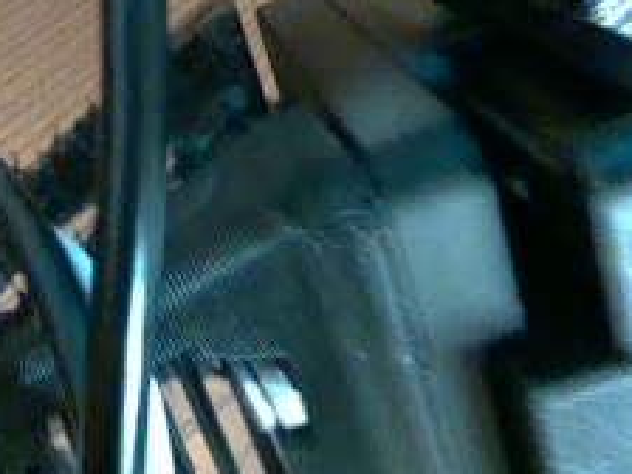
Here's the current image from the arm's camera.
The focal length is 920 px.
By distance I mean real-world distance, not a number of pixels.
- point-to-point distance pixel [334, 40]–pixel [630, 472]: 5.7 centimeters
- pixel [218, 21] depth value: 14.2 centimeters
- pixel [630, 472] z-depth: 9.7 centimeters
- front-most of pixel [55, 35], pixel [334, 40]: Pixel [334, 40]
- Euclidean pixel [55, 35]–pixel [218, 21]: 19.3 centimeters
